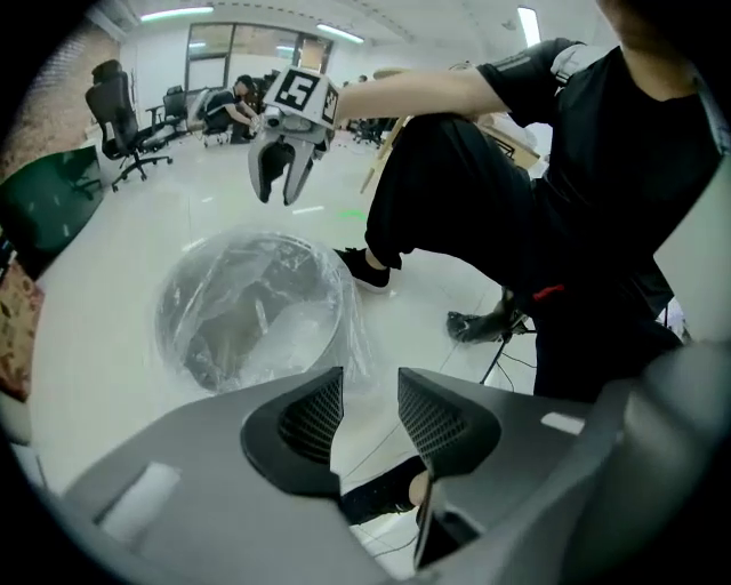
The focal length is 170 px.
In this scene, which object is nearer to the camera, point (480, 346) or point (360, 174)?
point (480, 346)

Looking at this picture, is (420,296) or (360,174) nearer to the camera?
(420,296)

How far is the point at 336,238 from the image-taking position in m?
0.768

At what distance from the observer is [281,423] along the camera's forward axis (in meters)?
0.056

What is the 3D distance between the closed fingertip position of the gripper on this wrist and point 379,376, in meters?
0.399

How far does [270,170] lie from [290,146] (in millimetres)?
54

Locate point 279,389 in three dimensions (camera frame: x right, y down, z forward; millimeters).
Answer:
(-46, 52, 75)

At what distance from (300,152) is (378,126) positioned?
4.391 metres

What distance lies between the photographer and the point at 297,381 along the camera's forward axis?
0.286 ft

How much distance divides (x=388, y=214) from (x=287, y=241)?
251 mm

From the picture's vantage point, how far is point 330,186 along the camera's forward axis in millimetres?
1120

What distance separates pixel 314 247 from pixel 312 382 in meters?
0.211

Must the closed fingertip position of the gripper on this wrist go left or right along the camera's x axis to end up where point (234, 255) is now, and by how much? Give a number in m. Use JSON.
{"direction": "left", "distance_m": 0.231}

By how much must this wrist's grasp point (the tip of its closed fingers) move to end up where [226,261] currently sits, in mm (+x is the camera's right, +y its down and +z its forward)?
(-243, -96, 126)

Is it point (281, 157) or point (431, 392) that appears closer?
point (431, 392)

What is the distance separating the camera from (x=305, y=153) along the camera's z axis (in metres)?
0.200

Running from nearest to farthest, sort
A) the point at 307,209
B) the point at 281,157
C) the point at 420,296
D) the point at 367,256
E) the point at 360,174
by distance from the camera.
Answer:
1. the point at 281,157
2. the point at 367,256
3. the point at 420,296
4. the point at 307,209
5. the point at 360,174

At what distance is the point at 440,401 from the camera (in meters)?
0.068

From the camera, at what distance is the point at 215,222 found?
621 millimetres

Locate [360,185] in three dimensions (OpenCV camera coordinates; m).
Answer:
(-0.071, -0.814, 1.268)

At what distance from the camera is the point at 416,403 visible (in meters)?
0.090

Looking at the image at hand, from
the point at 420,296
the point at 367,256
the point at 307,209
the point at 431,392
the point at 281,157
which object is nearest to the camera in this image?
the point at 431,392

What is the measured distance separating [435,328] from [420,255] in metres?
0.412

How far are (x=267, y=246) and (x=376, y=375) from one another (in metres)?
0.417

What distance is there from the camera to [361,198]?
1118 millimetres

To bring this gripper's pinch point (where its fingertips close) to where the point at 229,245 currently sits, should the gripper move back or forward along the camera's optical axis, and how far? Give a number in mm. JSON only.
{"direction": "forward", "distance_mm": 122}

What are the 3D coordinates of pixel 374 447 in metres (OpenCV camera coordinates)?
(0.012, 0.394, 0.333)
